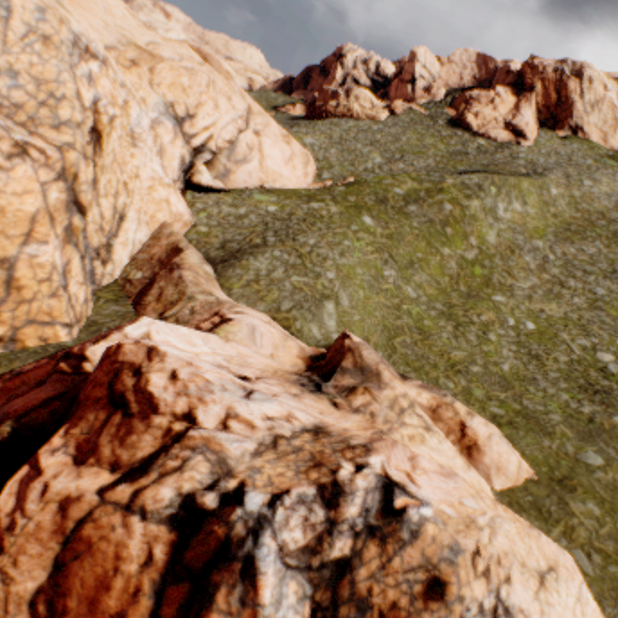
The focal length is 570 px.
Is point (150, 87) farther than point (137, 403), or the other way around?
point (150, 87)

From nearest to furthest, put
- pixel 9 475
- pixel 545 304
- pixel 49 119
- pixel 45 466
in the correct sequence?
pixel 45 466 < pixel 9 475 < pixel 49 119 < pixel 545 304

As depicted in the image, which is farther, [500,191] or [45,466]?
[500,191]

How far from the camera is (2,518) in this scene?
15.8 m

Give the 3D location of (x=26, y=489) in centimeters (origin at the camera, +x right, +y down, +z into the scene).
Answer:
(-723, 475, 1615)

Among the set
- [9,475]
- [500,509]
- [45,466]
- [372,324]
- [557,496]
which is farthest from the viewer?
[372,324]

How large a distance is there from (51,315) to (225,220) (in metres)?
16.0

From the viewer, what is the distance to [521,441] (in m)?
28.1

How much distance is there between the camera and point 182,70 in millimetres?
40700

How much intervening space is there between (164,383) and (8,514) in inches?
194

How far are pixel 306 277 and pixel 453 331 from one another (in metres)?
10.6

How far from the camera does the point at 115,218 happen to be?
110ft

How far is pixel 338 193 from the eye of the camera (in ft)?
158

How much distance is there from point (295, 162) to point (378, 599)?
142 ft

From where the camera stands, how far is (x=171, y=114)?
40368 mm

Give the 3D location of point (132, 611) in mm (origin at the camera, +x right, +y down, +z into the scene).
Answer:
(-3833, 6766, 13300)

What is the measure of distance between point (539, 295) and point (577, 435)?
17.9 m

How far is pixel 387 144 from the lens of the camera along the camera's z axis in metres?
74.6

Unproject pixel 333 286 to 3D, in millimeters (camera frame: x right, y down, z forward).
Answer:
(1714, -1348, 35605)

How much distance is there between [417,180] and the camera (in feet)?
174

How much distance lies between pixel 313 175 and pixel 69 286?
99.2 ft

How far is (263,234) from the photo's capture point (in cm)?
3902

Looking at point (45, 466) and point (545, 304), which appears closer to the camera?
point (45, 466)
